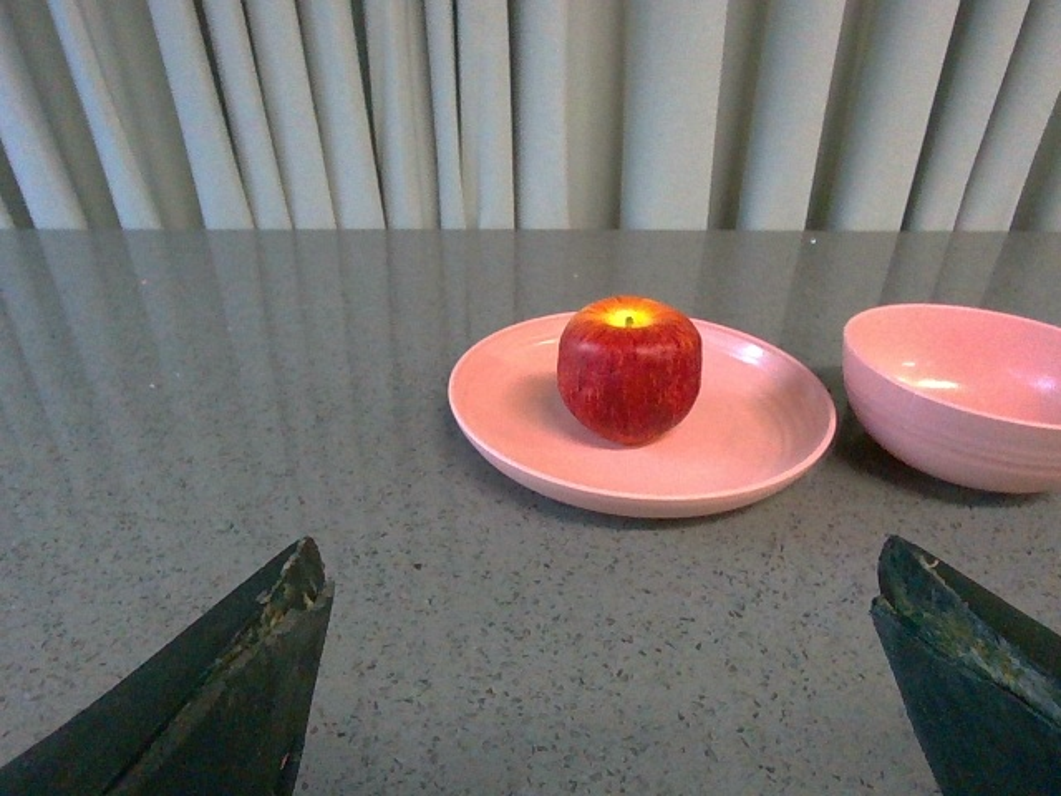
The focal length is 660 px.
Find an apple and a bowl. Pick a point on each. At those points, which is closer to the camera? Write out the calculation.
Apple: pixel (627, 360), depth ~ 29.8 cm
Bowl: pixel (952, 385), depth ~ 37.3 cm
Comparison: 29.8 < 37.3
Closer: apple
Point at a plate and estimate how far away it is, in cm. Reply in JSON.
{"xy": [760, 423], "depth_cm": 35.1}
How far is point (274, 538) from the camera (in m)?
0.281
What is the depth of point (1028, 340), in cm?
35.3
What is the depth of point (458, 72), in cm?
62.6
